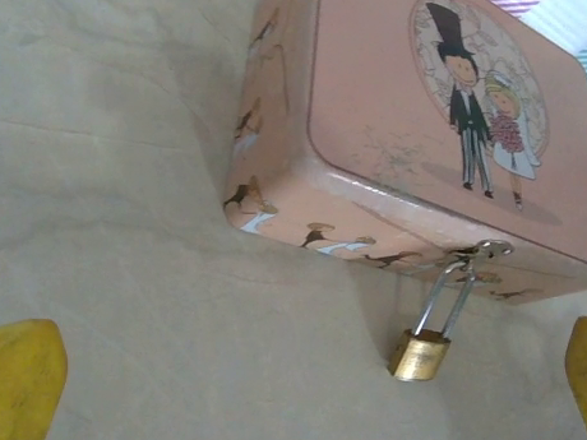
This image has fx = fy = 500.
Is the pink tin @ (407, 124) neither right of the centre nor in the exact middle of the photo?
no
A crop window starts centred on the image; to bring it closer to the pink tin @ (407, 124), should it slide left or right?
right
